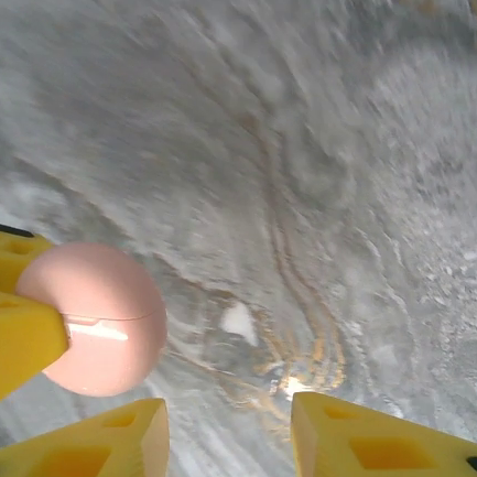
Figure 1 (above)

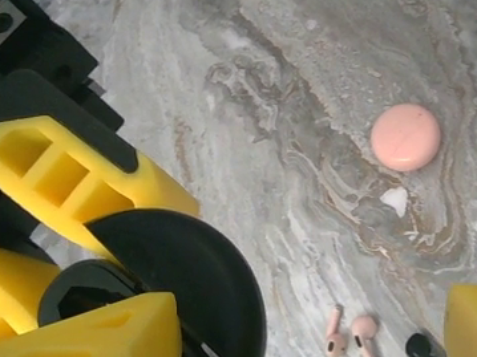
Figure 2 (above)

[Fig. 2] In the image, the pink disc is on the right.
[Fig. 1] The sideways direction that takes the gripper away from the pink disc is right.
